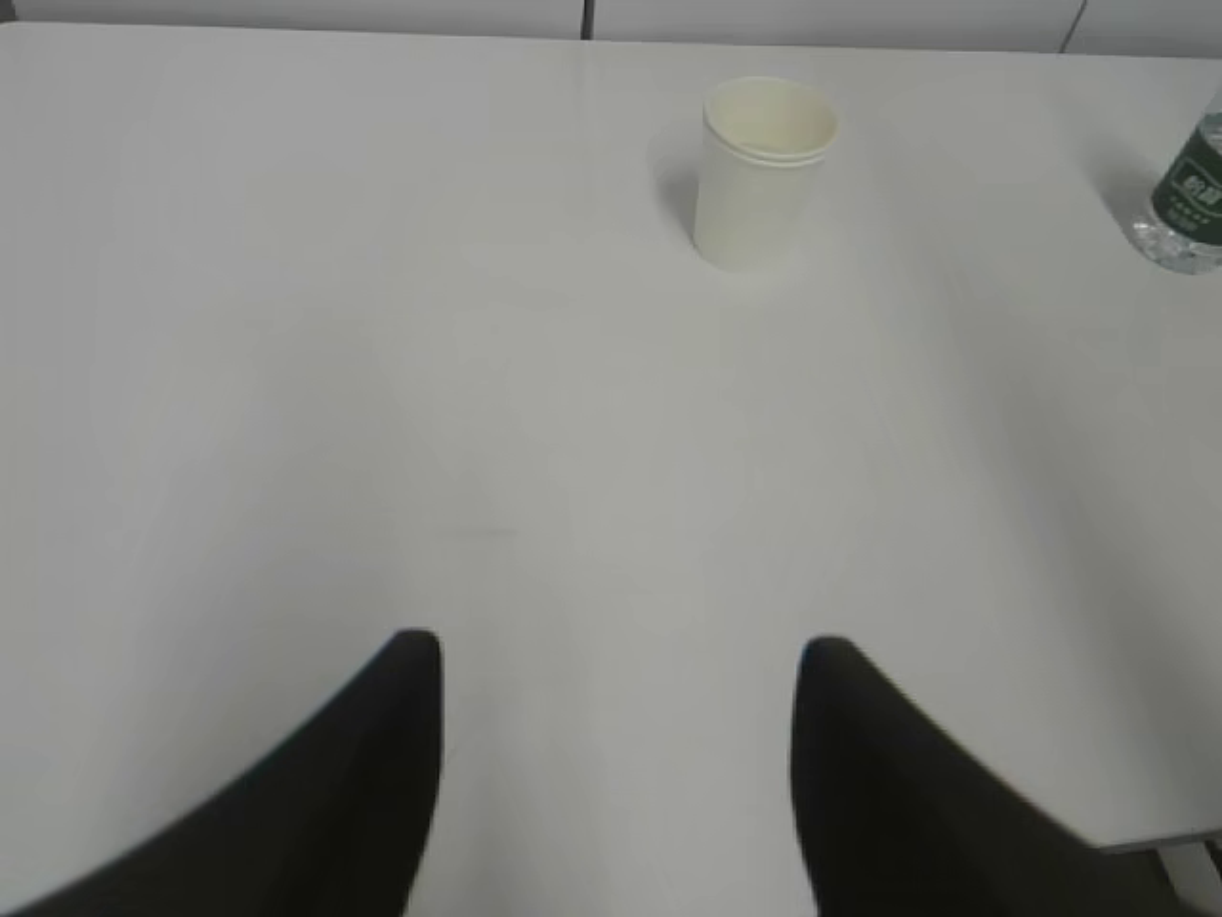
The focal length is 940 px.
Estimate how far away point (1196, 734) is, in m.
0.380
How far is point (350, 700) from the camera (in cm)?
9.7
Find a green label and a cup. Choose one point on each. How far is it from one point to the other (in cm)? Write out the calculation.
Green label: pixel (1190, 191), depth ≈ 54.0 cm
Cup: pixel (770, 128), depth ≈ 51.9 cm
Gap in the image plane ≈ 24.4 cm
Depth gap = 54.0 - 51.9 = 2.1 cm
Straight-line distance = sqrt(gap in the image plane^2 + depth gap^2) = sqrt(24.4^2 + 2.1^2) = 24.5 cm
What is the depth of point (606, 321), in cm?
50.0
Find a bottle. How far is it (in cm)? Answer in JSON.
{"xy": [1177, 234], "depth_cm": 55.6}
